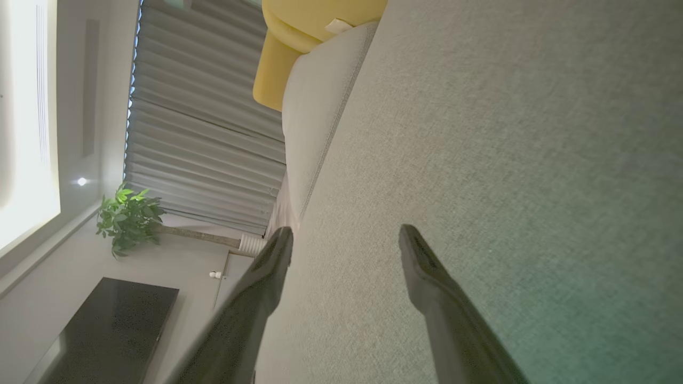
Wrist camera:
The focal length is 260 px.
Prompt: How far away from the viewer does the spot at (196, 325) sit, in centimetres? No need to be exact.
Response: ~267 centimetres

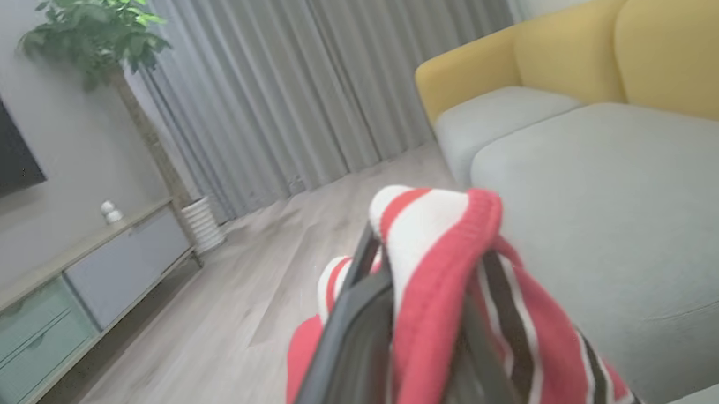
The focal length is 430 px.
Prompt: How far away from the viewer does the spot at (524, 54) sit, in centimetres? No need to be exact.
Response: ~238 centimetres

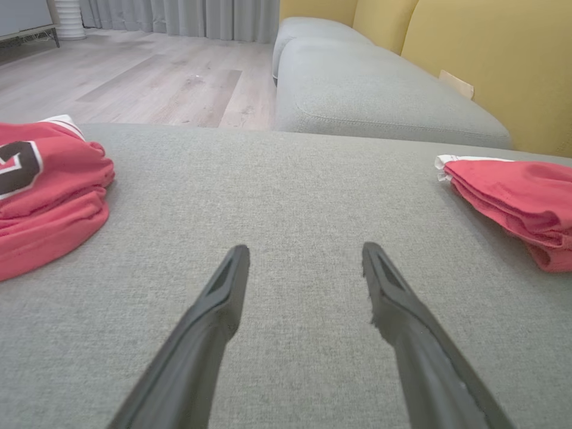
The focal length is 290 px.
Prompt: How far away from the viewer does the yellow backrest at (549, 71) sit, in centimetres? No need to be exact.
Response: ~63 centimetres

